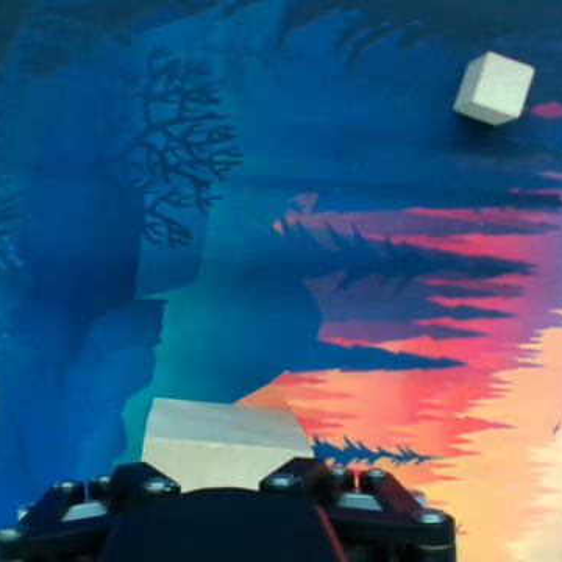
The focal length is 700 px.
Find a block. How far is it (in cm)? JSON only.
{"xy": [497, 78], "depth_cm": 27.4}
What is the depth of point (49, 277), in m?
0.292
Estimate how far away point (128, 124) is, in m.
0.288
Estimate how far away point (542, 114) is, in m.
0.296
